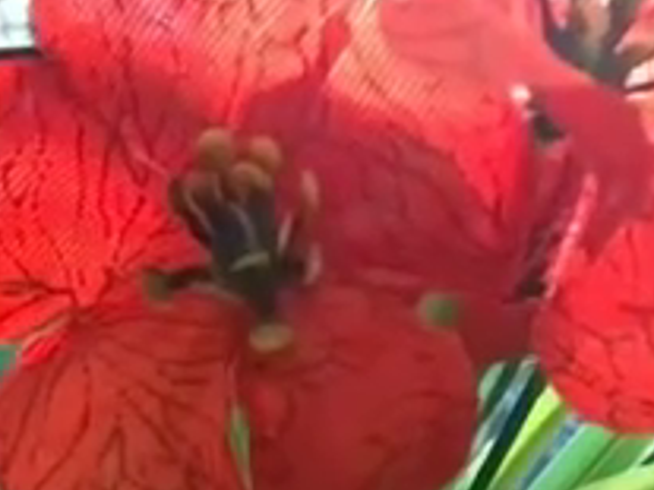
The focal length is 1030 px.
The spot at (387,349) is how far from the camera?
About 2.8 inches.

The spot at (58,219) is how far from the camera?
About 2.7 inches.

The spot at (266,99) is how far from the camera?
About 2.7 inches.

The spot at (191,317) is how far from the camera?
About 2.8 inches.

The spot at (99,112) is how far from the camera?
About 2.7 inches.

